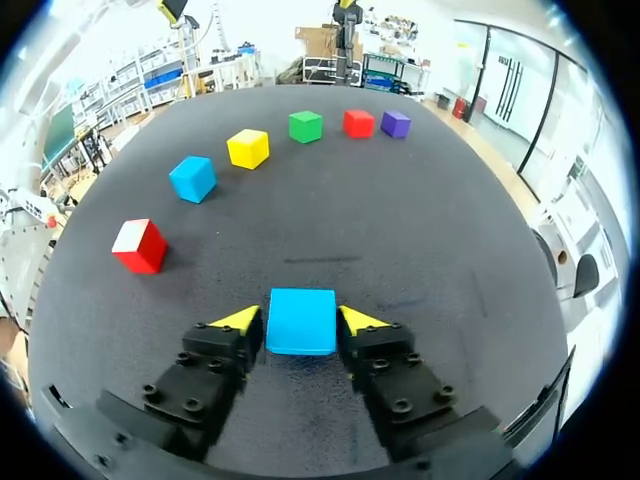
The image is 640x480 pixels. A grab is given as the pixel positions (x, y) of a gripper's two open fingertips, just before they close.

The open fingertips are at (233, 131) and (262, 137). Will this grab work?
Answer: No

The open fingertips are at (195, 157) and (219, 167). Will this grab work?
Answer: No

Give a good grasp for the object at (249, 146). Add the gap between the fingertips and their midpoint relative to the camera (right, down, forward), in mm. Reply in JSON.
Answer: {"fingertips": [[227, 155], [266, 160]], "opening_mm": 48, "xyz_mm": [-62, -78, 206]}

